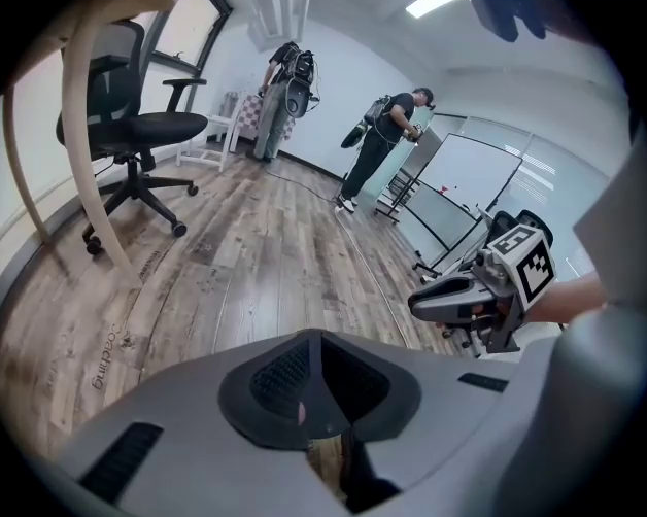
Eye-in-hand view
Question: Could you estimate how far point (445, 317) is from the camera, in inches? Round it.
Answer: 6 in

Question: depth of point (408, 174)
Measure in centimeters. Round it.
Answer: 309 cm

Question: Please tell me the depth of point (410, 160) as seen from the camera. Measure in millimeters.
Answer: 2863 mm

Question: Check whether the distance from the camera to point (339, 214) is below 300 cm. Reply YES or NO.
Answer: YES

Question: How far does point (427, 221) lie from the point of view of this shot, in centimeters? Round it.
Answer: 180 cm

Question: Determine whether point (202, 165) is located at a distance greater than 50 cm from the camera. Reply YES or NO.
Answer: YES

